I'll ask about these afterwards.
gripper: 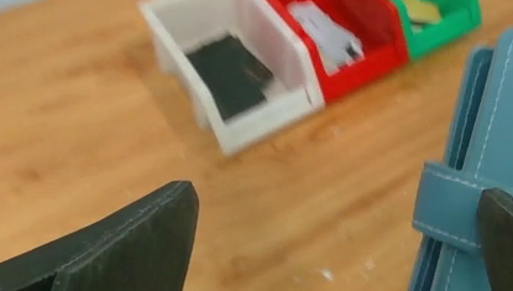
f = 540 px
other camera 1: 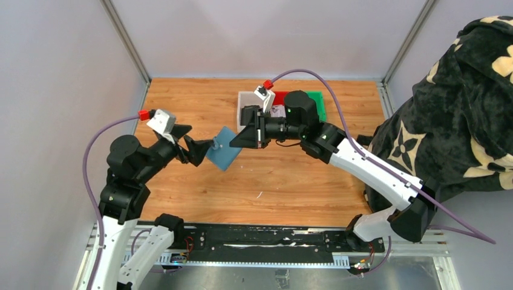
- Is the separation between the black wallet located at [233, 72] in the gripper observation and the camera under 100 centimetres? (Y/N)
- Y
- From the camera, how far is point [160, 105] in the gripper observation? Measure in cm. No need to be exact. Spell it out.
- sixty centimetres
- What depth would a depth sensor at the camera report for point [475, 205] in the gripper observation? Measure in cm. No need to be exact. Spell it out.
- fifteen centimetres
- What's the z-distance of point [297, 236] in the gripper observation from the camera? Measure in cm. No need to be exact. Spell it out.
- fifty-one centimetres
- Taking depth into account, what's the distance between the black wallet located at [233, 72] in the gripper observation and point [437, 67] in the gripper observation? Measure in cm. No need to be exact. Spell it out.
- twenty-five centimetres
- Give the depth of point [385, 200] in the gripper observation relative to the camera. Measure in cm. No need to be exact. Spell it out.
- fifty-three centimetres
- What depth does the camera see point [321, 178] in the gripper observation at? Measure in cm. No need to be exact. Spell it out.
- fifty-four centimetres
